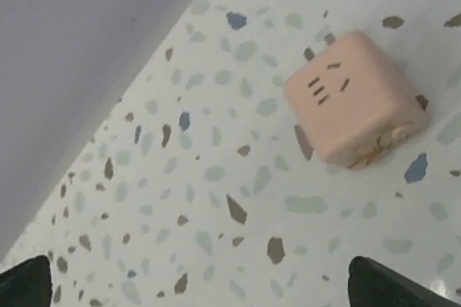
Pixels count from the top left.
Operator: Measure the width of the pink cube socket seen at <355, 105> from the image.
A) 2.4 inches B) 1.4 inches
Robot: A
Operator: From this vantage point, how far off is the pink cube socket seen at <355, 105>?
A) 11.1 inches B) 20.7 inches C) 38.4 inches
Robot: A
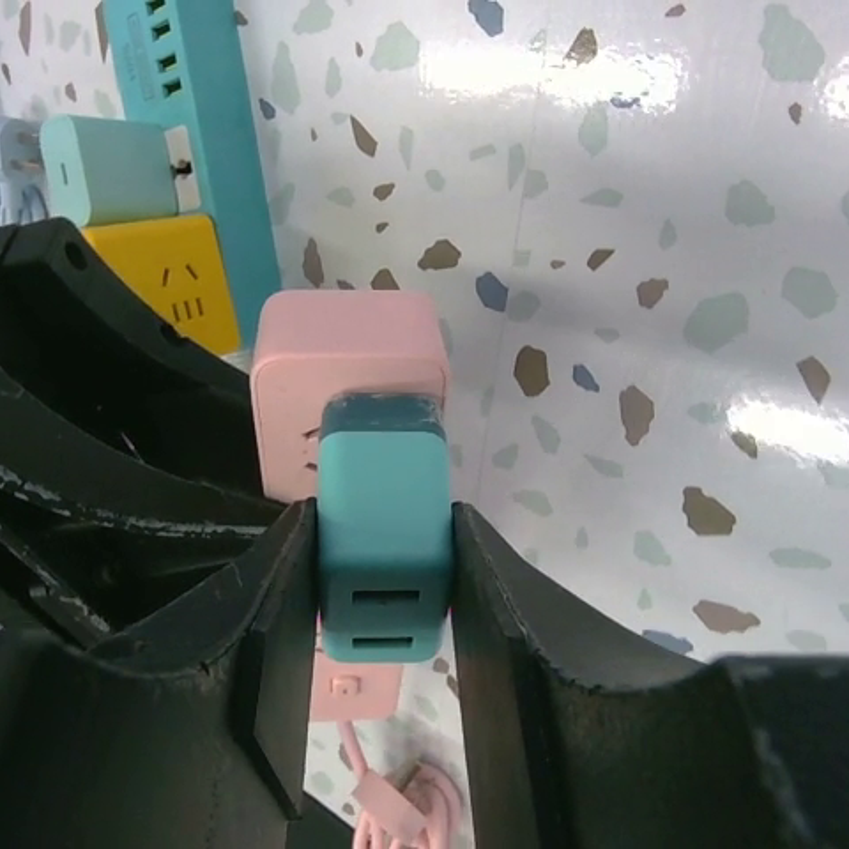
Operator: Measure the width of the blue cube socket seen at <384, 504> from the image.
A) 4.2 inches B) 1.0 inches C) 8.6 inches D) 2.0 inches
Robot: B
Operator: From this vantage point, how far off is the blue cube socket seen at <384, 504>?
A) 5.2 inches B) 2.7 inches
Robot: A
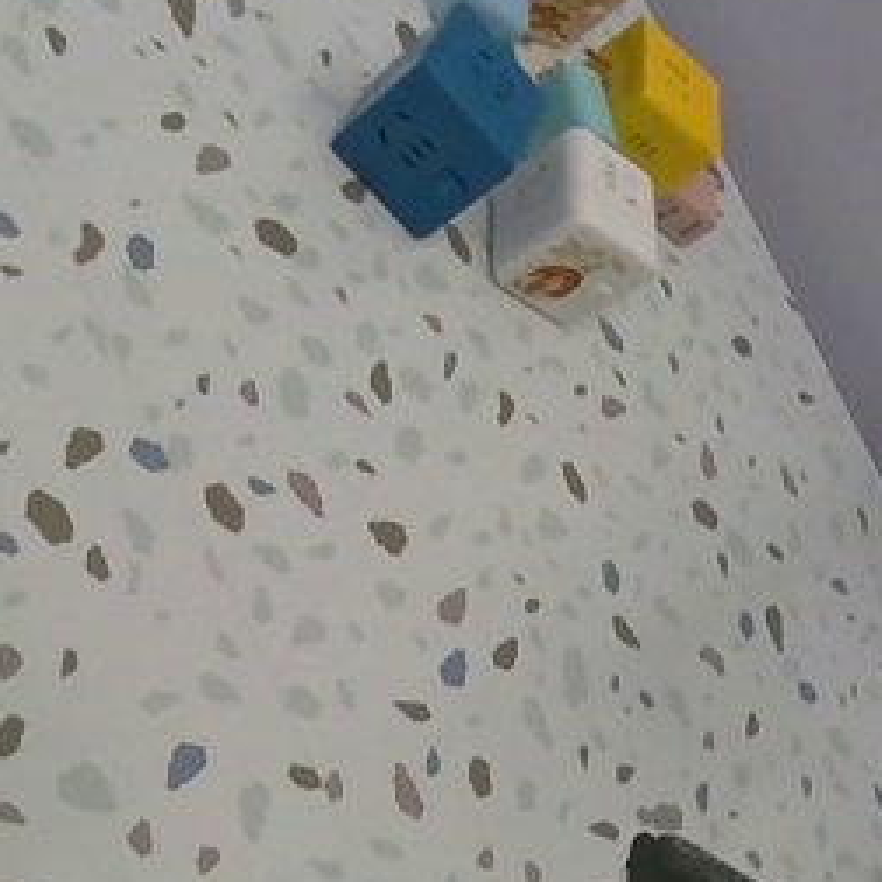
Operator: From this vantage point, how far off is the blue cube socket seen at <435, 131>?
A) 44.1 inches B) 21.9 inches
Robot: B
